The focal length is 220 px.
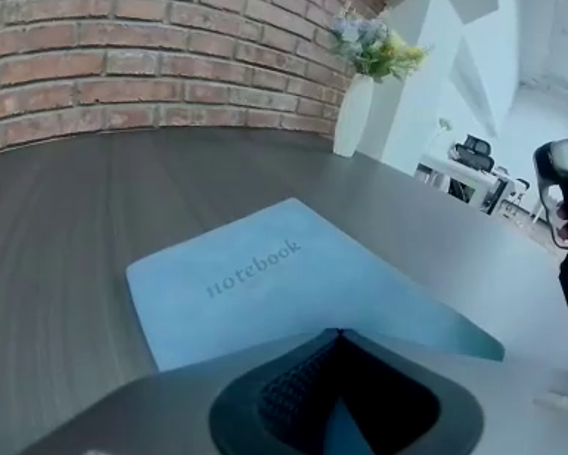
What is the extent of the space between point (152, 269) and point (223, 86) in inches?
21.57

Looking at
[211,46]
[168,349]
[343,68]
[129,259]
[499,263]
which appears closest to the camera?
[168,349]

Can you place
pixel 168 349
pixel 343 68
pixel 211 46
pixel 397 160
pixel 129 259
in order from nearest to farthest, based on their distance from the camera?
pixel 168 349
pixel 129 259
pixel 211 46
pixel 343 68
pixel 397 160

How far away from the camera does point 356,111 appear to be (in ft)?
1.578

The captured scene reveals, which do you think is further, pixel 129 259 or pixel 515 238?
pixel 515 238

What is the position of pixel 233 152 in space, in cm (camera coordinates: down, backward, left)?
(-13.7, -40.9, 9.5)

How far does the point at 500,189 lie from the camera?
2250 millimetres

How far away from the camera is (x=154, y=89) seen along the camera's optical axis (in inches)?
17.38

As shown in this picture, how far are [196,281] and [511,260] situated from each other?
1.314 ft

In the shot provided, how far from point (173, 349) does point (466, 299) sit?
0.230 meters

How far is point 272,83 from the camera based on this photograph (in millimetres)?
589

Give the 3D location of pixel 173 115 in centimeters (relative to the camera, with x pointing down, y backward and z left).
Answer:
(-26.2, -49.9, 27.4)

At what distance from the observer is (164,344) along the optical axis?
4.17 inches

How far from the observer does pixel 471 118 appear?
6.104ft

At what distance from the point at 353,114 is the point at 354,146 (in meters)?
0.084

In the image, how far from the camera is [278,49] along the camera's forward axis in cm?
53.6

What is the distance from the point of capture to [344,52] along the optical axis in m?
0.398

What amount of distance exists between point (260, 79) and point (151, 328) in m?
0.648

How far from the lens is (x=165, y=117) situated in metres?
0.492

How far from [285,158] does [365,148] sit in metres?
0.530

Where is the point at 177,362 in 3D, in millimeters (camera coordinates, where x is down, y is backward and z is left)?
(72, -110, 61)

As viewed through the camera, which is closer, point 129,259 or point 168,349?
point 168,349

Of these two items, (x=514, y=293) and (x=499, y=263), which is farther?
(x=499, y=263)
